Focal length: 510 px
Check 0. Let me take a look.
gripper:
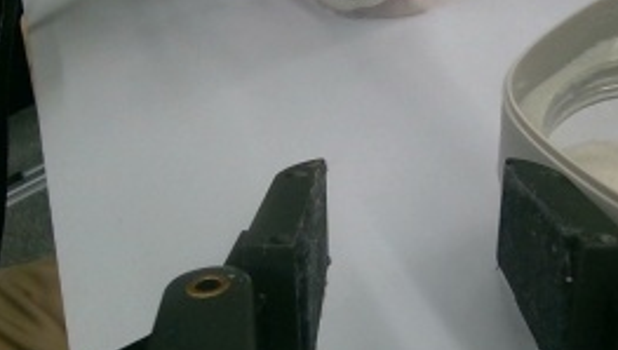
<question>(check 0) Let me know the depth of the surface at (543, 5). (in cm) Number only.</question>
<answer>28.9</answer>
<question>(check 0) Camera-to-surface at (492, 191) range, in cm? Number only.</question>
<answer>22.6</answer>
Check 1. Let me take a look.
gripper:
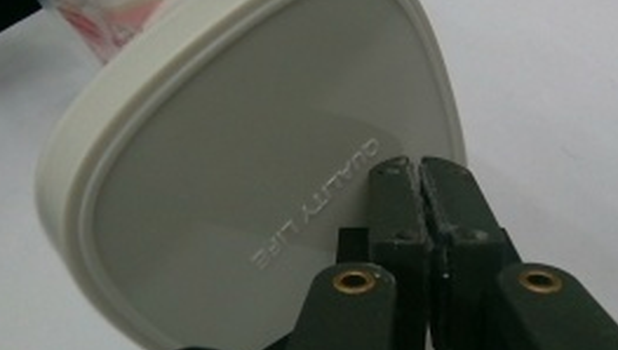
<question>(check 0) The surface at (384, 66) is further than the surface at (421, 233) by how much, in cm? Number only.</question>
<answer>7.2</answer>
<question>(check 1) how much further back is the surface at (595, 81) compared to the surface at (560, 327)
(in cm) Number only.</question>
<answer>20.3</answer>
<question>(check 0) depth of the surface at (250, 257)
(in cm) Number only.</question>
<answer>7.7</answer>
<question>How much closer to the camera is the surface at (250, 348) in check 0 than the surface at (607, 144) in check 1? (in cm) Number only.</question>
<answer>17.6</answer>
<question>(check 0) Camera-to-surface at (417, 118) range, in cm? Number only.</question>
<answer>26.5</answer>
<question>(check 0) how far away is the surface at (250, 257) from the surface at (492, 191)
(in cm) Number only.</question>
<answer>17.5</answer>
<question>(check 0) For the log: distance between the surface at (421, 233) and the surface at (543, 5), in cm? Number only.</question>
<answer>16.9</answer>
